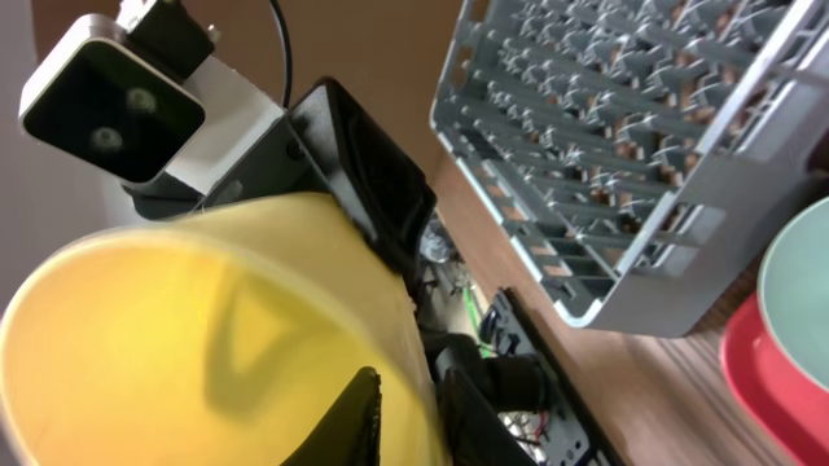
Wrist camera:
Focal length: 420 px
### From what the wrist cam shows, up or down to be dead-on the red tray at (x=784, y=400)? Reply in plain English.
To point straight at the red tray at (x=784, y=400), the robot's hand shifts in its camera picture down.

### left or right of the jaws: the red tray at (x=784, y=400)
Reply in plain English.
In the photo, the red tray at (x=784, y=400) is found to the right of the gripper.

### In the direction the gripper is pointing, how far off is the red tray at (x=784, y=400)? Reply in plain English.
Projected onto the approach axis, the distance from the fingertips to the red tray at (x=784, y=400) comes to 0.140 meters.

